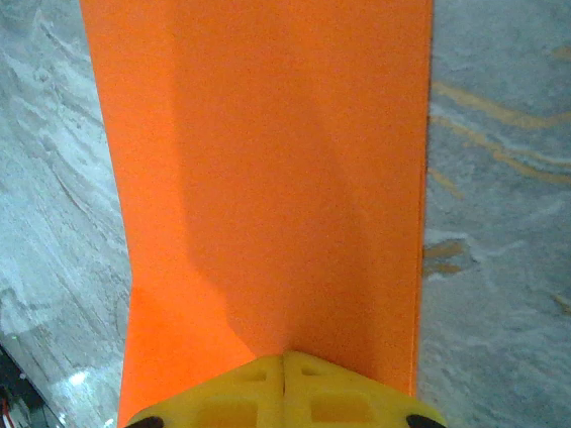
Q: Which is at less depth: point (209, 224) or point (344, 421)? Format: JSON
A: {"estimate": "point (344, 421)"}
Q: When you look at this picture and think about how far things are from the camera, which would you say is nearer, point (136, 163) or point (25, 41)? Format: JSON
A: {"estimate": "point (136, 163)"}
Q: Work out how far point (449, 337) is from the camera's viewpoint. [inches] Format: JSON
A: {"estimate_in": 2.6}
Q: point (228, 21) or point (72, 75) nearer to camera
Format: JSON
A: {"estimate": "point (228, 21)"}
